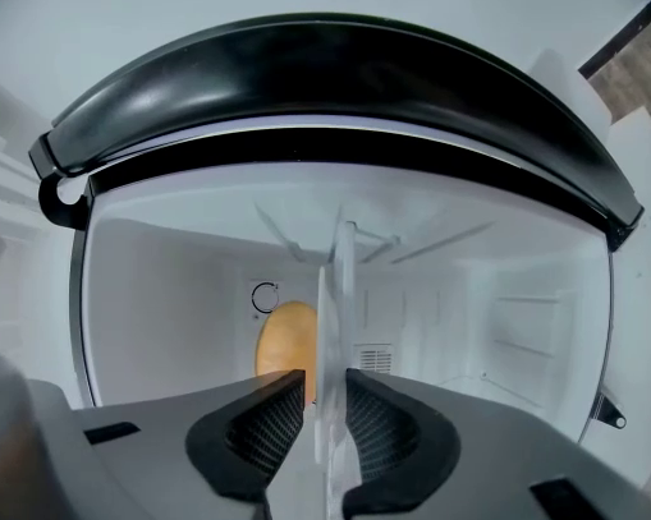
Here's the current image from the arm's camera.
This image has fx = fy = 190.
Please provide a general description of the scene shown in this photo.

The photo looks down into an open white container with a thick black bar or handle across its far side. A thin, pale upright panel separates the interior into two sections, and a rounded yellowish-orange object lies in the left section. Two dark, textured gripper fingers extend into view from the bottom.

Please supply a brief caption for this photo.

Gripper above an open white container

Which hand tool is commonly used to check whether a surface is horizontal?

A spirit level

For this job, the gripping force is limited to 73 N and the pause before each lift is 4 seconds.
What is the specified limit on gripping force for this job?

The gripping force is limited to 73 N.

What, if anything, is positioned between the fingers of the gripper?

A thin, pale upright panel is between the gripper's fingers.

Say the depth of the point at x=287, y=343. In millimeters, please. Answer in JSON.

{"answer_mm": 130}

